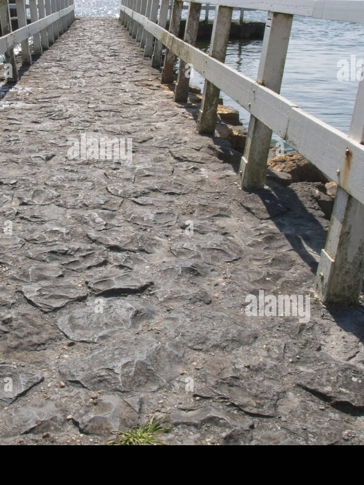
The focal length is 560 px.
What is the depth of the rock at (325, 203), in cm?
460.5
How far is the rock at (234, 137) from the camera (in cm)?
684.4
